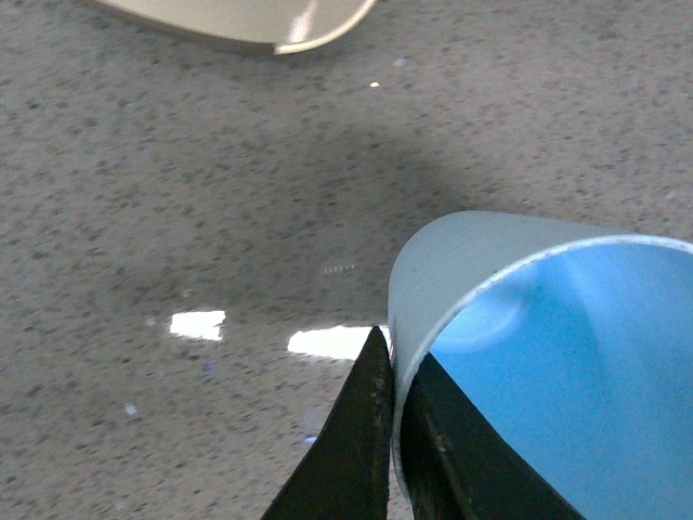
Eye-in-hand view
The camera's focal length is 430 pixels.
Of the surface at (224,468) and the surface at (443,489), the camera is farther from the surface at (224,468).
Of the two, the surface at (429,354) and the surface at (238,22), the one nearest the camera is the surface at (429,354).
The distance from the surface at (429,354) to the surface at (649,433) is 7.3 cm.
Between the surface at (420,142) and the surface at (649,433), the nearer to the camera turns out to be the surface at (649,433).
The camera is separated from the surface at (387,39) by 17.8 cm.
